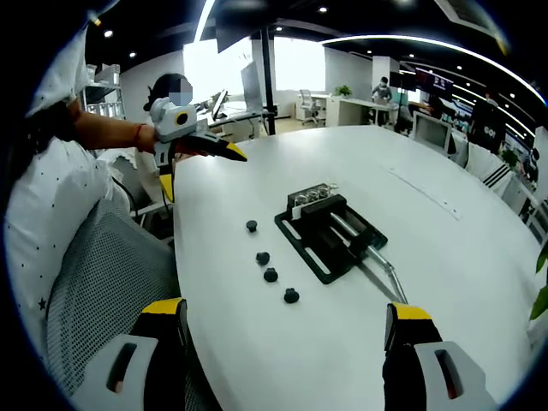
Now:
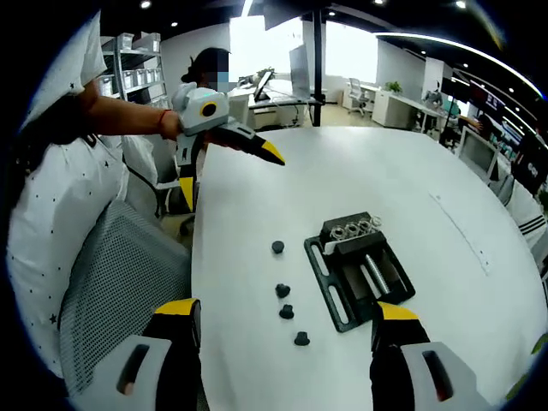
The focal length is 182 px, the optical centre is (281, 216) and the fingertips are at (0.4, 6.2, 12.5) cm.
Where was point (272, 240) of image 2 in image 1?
[246, 221]
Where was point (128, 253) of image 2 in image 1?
[117, 246]
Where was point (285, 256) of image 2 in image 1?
[259, 231]
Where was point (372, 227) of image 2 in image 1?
[330, 192]
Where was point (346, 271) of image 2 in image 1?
[316, 228]
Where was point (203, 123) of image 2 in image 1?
[177, 131]
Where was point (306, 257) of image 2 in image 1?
[278, 230]
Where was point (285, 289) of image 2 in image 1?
[265, 256]
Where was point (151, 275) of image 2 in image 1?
[138, 265]
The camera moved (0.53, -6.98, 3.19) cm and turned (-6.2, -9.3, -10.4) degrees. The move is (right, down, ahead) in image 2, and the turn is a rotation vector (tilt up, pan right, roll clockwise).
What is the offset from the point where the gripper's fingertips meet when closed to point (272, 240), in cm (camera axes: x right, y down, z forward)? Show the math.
Same point in image 1: (246, 221)
Lens distortion: small
With the camera's turn undone = (246, 221) rotated by (6.2, 9.3, 10.4) degrees = (277, 198)
Disparity in y = 198 - 240 = -42 px
Pixels from centre = 198 - 216 = -18 px
Depth = (focal length · move down - pixels from centre · move ahead) / disparity = (182 · (-6.98) - (-18) · 3.19) / (-42) = (-1270.36 - (-57.42)) / (-42) = -1212.94 / (-42) = 28.9 cm
Right of the camera = (x - centre x) · depth / focal length = (272 - 281) · 28.9 / 182 = -1.4 cm
Down from the camera = (y - centre y) · depth / focal length = (240 - 216) · 28.9 / 182 = 3.8 cm
From the fingertips = (right, down, depth) - fingertips = (-1.4, 3.8, 28.9) - (0.4, 6.2, 12.5) = (-1.8, -2.4, 16.4) cm
If I closed now, would that point be between the fingertips? no
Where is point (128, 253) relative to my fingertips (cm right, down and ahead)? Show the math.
Same point in image 1: (117, 246)
Lens distortion: too large to triangulate
Estimated depth ≈ 17.3 cm
Right of the camera ≈ -20.2 cm
Down from the camera ≈ 4.9 cm
From the fingertips = (right, down, depth) - fingertips = (-20.2, 4.9, 17.3) - (0.4, 6.2, 12.5) = (-20.6, -1.3, 4.8) cm
If I closed now, would that point be between the fingertips? no
